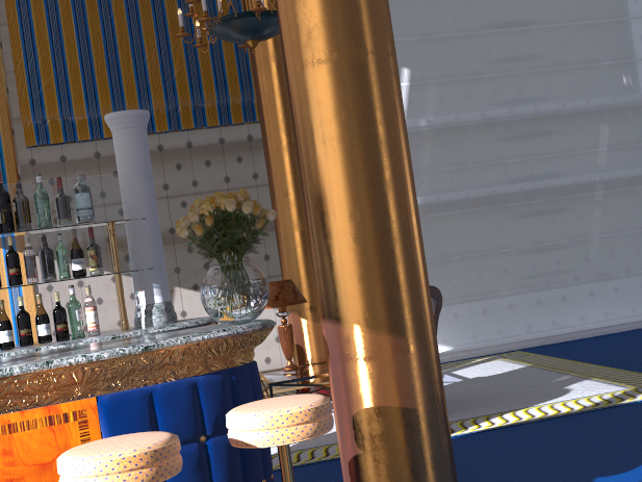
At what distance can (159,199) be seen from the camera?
998 cm

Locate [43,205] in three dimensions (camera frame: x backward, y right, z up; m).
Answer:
(-4.55, -1.35, 0.17)

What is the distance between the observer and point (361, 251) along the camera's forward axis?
3.85m

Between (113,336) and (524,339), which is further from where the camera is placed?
(524,339)

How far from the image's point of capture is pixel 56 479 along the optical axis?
11.0 feet

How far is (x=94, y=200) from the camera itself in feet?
15.8

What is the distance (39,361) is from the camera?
332 centimetres

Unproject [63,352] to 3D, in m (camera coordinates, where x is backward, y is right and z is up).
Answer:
(-3.65, -1.00, -0.44)

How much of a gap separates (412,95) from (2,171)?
14.7 ft

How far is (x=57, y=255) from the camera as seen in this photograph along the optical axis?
4598 mm

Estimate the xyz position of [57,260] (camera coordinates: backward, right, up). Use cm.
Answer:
(-460, -130, -10)

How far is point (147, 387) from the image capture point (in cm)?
353

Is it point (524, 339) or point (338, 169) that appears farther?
point (524, 339)

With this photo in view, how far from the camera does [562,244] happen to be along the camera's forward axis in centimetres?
1056

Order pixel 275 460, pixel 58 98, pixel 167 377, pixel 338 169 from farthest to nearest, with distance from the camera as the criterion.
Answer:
1. pixel 58 98
2. pixel 275 460
3. pixel 338 169
4. pixel 167 377

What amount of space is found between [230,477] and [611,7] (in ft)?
29.1

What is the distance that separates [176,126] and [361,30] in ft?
20.8

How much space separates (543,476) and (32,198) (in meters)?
2.99

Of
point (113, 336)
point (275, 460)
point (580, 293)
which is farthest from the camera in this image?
point (580, 293)

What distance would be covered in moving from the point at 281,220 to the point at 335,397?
15.0 feet

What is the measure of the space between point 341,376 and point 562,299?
7.13 metres

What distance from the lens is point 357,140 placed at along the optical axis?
3.86 m

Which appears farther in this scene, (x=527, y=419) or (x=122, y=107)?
(x=122, y=107)
